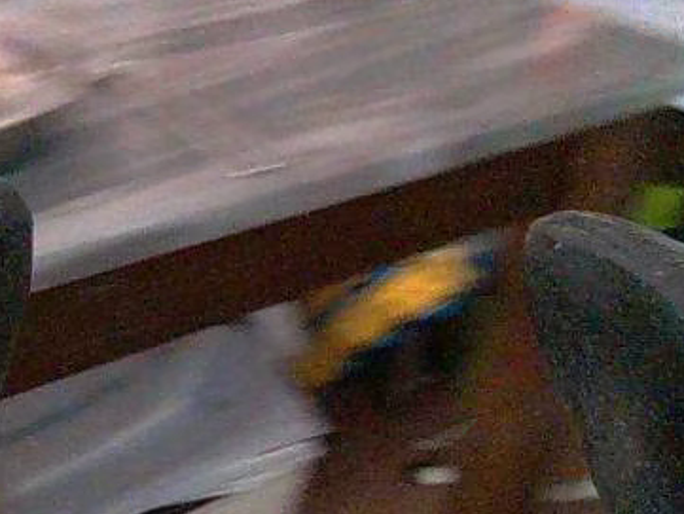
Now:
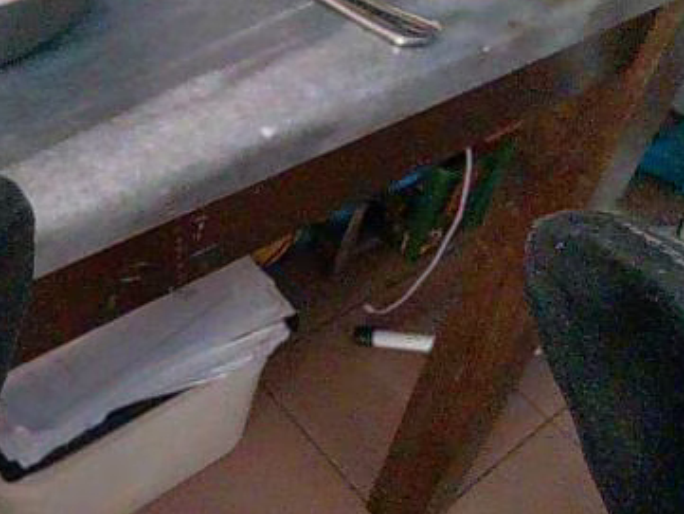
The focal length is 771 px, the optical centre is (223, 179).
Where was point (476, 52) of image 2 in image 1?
[296, 188]
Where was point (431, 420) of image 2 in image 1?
out of view
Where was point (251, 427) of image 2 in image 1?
out of view
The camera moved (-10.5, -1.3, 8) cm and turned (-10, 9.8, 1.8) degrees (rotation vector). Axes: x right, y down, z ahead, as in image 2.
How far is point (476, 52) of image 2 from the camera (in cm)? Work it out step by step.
In image 1: (296, 188)
Lens distortion: small
Without the rotation = (296, 188) rotated by (10, -9.8, -1.8) degrees = (162, 52)
Shift in x = 162 - 476 = -314 px
Pixels from centre = 162 - 223 = -61 px
Depth = (focal length · move right - pixels from centre · move ahead) / shift = (771 · (-10.5) - (-61) · 8) / (-314) = (-8095.5 - (-488)) / (-314) = -7607.5 / (-314) = 24.2 cm
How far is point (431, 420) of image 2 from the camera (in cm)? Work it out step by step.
In image 1: out of view, so can't triangulate
Depth by eye ≈ 71.7 cm
